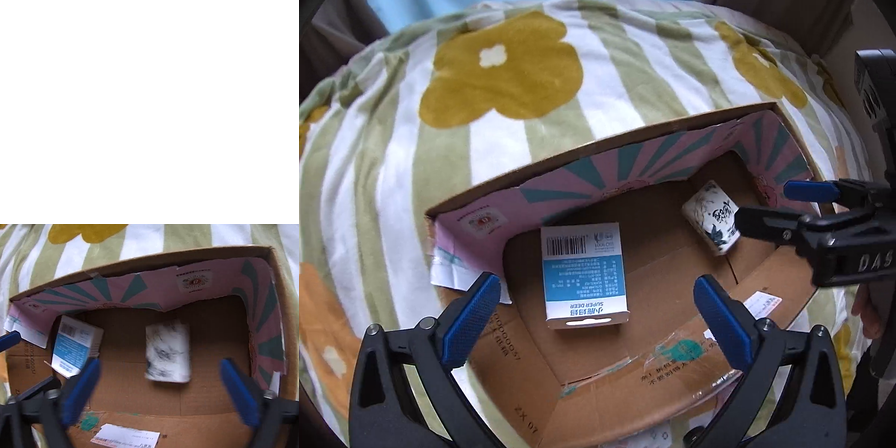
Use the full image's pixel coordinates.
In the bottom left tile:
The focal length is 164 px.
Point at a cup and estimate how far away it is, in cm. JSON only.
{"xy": [168, 354], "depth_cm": 17.1}
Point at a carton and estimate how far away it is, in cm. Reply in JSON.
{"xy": [76, 346], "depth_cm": 20.0}
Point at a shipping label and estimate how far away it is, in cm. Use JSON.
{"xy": [125, 438], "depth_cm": 12.5}
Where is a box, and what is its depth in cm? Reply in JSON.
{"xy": [212, 435], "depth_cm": 11.8}
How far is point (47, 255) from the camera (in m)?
0.266
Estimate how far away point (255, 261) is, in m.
0.101
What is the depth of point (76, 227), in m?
0.275
